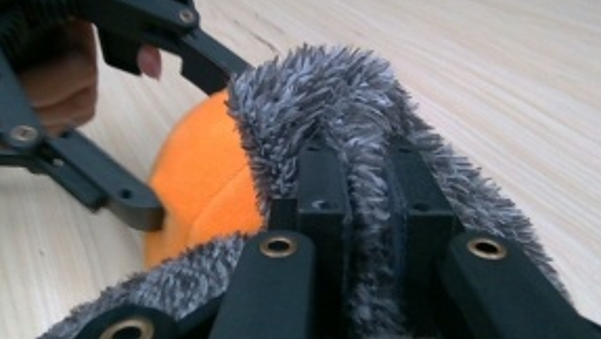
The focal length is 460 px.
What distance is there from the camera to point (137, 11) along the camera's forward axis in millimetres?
162

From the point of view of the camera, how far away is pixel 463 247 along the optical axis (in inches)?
2.74

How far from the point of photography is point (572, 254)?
0.796ft

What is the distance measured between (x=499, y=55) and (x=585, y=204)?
176mm

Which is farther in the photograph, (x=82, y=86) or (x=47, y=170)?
(x=82, y=86)

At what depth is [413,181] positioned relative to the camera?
0.276ft

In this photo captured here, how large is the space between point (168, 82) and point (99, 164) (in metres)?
0.278

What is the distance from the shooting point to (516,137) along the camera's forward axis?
313 millimetres

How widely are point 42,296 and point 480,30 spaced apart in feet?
1.352

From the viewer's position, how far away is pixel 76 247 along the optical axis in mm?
275

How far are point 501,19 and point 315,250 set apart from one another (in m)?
0.450

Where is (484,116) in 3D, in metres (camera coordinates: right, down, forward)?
(0.137, -0.040, 0.332)

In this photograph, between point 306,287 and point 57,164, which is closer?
point 306,287

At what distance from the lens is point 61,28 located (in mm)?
193

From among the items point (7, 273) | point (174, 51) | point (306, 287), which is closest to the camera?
point (306, 287)

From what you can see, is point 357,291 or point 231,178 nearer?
point 357,291

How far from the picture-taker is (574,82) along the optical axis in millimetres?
355

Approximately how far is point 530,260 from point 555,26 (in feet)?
1.447

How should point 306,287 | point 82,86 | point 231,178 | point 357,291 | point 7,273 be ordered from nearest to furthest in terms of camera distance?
point 306,287 → point 357,291 → point 231,178 → point 82,86 → point 7,273

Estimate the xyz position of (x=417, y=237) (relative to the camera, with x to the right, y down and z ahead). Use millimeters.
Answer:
(19, 11, 75)

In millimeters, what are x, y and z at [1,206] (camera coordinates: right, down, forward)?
(-199, 24, 307)

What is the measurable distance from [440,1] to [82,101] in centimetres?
40.0

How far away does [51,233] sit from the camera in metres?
0.285
